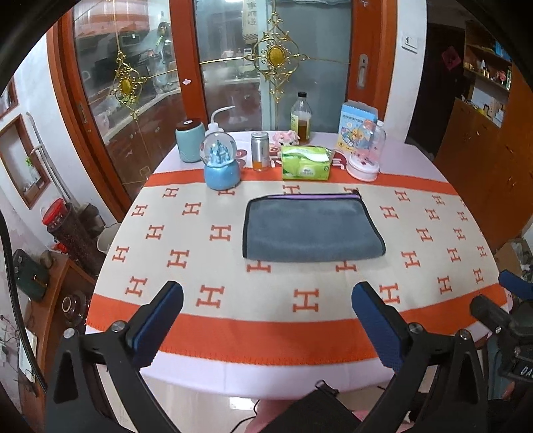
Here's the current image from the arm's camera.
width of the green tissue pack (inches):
5
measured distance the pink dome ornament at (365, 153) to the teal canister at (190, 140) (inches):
22
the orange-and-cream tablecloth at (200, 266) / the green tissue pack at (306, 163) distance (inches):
15
